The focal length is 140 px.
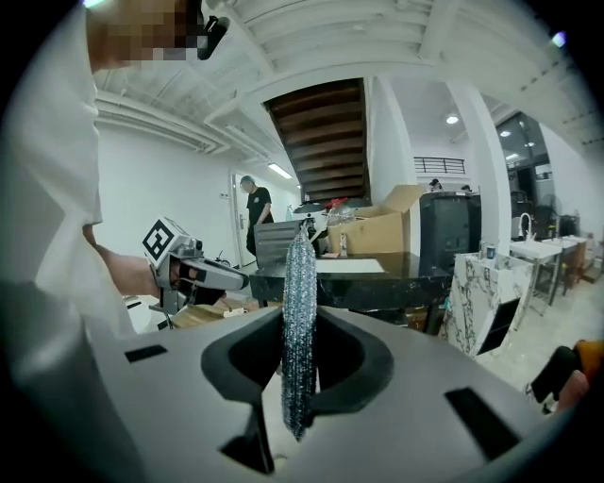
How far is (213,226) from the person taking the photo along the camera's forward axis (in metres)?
2.289

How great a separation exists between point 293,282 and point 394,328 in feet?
0.225

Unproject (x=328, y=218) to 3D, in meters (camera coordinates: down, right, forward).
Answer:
(-0.180, 0.232, 1.235)

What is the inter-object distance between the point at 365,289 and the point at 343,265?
10.20 inches

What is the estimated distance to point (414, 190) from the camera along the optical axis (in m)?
0.875

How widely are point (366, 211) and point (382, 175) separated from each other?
82.6cm

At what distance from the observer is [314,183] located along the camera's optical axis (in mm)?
2787

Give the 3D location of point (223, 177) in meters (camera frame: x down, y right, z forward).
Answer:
(-1.198, -1.555, 2.463)

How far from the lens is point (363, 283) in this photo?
1.912 feet

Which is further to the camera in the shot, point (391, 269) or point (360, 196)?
point (360, 196)

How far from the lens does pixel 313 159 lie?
2.311 metres

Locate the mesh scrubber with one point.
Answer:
(299, 331)

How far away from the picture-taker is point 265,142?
96.21 inches

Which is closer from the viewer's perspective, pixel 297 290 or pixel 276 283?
pixel 297 290

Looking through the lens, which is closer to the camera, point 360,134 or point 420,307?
point 420,307

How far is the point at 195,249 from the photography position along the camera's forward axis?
0.739 ft

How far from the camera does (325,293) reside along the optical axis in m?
0.645

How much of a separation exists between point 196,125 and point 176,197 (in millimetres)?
1041
